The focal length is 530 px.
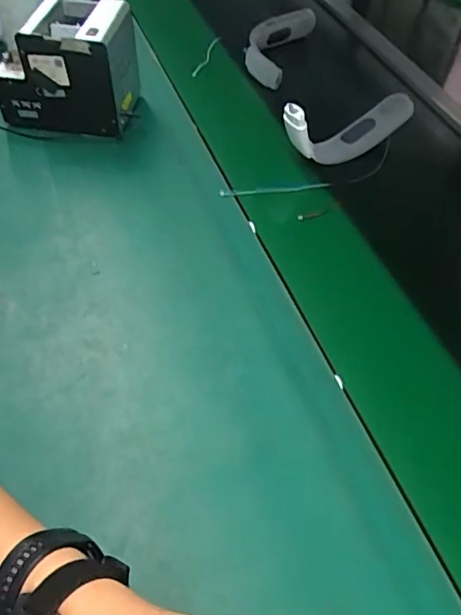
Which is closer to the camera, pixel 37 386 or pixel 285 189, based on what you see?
pixel 37 386

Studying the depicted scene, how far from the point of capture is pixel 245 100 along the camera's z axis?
3.197 feet

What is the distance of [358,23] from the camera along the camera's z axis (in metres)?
1.09

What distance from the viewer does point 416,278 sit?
1.35m

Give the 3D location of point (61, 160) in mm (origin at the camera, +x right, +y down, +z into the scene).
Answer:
(-254, -220, 787)

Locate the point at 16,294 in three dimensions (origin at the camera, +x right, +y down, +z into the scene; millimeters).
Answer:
(-253, -16, 618)

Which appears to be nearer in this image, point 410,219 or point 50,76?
point 50,76

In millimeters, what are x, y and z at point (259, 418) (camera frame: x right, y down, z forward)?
(29, 113, 536)

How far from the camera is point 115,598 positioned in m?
0.29

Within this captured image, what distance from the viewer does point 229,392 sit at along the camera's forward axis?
0.55 metres

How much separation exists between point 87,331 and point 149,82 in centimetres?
50.5

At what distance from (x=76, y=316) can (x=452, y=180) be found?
91.5 cm

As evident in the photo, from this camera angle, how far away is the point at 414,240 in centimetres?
129.5

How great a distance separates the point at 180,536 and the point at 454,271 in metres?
1.06

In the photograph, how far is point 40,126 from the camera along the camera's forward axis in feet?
2.63

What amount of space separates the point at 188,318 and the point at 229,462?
0.17 meters

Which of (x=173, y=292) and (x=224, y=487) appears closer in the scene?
(x=224, y=487)

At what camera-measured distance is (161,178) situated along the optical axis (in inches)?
30.32

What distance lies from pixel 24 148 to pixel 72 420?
47.5 cm

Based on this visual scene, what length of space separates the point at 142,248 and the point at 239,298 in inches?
5.85

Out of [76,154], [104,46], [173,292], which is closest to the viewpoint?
[173,292]

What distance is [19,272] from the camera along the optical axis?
2.122 feet

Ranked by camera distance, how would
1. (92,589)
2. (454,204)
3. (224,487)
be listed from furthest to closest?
(454,204)
(224,487)
(92,589)
